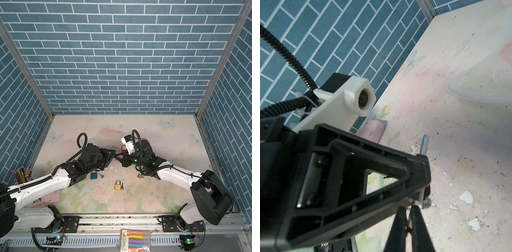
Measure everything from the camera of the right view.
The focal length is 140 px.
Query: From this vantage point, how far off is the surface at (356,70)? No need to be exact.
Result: 61 cm
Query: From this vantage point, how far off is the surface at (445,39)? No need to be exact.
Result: 46 cm
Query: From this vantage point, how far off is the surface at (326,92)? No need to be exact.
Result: 16 cm
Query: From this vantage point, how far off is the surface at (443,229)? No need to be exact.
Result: 21 cm
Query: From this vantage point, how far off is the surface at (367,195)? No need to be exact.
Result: 8 cm
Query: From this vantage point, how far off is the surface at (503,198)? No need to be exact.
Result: 17 cm
